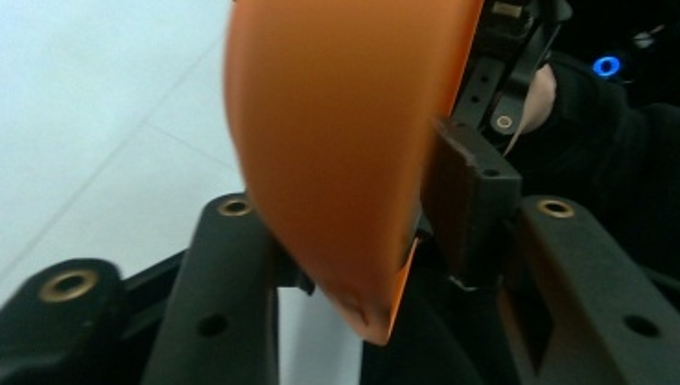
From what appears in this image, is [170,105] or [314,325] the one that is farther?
[170,105]

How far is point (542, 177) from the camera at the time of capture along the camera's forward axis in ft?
0.91

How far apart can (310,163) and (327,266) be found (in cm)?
2.2

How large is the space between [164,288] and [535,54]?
0.490 feet

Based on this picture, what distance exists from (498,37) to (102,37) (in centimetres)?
31.0

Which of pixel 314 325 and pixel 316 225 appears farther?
pixel 314 325

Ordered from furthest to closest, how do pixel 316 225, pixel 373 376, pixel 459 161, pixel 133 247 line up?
1. pixel 373 376
2. pixel 133 247
3. pixel 459 161
4. pixel 316 225

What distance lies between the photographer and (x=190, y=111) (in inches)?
12.66

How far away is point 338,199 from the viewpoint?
6.1cm

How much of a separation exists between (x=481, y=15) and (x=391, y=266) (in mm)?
131

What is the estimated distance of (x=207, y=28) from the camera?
1.322ft

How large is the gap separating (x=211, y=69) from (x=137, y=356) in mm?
342

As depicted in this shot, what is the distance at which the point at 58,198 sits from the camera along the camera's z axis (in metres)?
0.23

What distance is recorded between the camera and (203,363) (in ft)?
0.17

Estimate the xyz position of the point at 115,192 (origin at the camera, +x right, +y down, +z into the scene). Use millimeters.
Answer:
(-138, 0, 247)

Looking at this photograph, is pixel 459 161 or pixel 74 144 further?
pixel 74 144

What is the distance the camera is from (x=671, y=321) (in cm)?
5.6

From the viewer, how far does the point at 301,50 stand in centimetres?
5.2

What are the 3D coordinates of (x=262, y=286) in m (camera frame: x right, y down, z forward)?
(-0.013, 0.015, 0.066)

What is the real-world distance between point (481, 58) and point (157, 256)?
20.3 centimetres

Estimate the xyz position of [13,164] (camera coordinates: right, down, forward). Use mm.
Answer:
(-182, -16, 225)

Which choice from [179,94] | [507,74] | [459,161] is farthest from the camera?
[179,94]

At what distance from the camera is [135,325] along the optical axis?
2.70 inches
